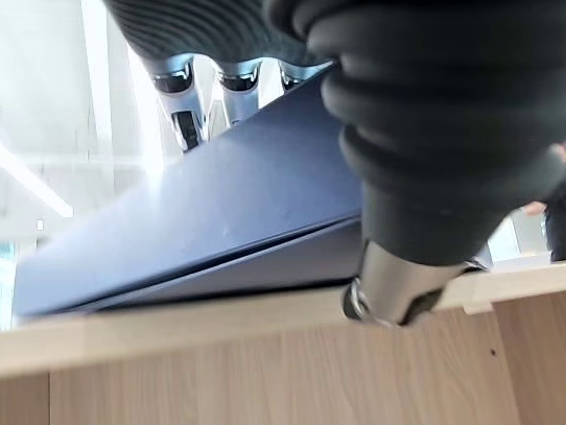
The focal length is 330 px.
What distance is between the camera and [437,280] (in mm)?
74

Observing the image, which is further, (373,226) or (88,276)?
(88,276)

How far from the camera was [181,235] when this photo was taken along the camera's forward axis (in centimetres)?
11.7

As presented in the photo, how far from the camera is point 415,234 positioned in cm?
6.7

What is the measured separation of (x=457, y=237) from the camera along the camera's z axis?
0.06m

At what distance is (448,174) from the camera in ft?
0.19

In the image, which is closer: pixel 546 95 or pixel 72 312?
pixel 546 95

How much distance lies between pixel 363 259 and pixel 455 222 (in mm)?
27

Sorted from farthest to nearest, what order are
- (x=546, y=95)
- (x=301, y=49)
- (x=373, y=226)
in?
(x=301, y=49) > (x=373, y=226) > (x=546, y=95)

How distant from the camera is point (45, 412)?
1.069ft

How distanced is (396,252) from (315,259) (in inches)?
1.67

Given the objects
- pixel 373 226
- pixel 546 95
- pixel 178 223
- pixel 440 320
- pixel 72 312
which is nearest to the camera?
pixel 546 95

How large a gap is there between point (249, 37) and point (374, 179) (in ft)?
0.16

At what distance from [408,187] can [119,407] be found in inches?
17.34

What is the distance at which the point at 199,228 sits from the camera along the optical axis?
0.11 meters

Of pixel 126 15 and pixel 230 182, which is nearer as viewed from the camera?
pixel 126 15

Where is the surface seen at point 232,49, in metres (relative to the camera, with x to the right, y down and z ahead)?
(-0.013, -0.042, 0.089)

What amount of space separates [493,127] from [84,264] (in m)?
0.17

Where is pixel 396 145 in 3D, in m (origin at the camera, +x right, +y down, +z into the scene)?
(0.020, -0.012, 0.059)

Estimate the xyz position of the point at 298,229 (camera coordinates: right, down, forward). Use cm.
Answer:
(0.4, 0.5, 9.0)

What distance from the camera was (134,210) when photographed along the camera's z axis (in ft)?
0.48

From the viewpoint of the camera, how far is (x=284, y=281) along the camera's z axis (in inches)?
5.77
